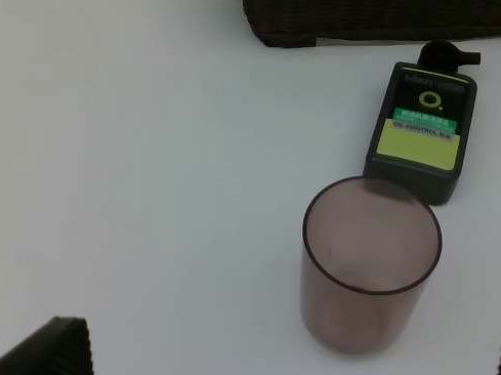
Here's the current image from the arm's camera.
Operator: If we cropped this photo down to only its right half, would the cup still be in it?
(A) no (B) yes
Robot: B
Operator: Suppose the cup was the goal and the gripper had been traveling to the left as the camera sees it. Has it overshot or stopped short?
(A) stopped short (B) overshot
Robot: B
